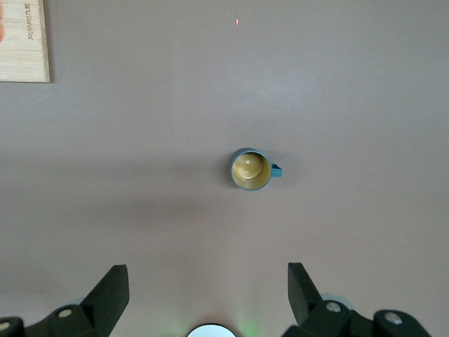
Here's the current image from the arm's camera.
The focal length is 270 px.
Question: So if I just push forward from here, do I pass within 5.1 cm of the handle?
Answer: No

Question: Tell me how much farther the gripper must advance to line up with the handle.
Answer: 41 cm

